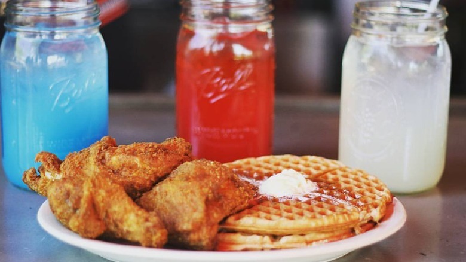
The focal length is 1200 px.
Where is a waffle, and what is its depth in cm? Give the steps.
Location: (306, 211)
Edges: (222, 222), (389, 192)
Size in the image = √((389 − 222)² + (222 − 192)²) = 170 px
Real size ≈ 12.9 cm
Distance = focal length × real size / size in the image = 1200 × 12.9 / 170 = 91.1 cm
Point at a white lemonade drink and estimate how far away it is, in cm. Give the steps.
Location: (395, 112)
Edges: (389, 45), (402, 191)
Size in the image = √((402 − 389)² + (191 − 45)²) = 147 px
Real size ≈ 13.1 cm
Distance = focal length × real size / size in the image = 1200 × 13.1 / 147 = 106.9 cm
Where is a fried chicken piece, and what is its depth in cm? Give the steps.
Location: (117, 161)
Edges: (24, 174), (190, 156)
Size in the image = √((190 − 24)² + (174 − 156)²) = 167 px
Real size ≈ 12.9 cm
Distance = focal length × real size / size in the image = 1200 × 12.9 / 167 = 92.7 cm
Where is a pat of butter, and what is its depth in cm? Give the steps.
Location: (287, 185)
Edges: (258, 186), (315, 183)
Size in the image = √((315 − 258)² + (186 − 183)²) = 57 px
Real size ≈ 4.5 cm
Distance = focal length × real size / size in the image = 1200 × 4.5 / 57 = 94.7 cm
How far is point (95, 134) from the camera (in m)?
1.086
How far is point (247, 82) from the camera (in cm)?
111.7
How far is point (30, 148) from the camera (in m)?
1.065
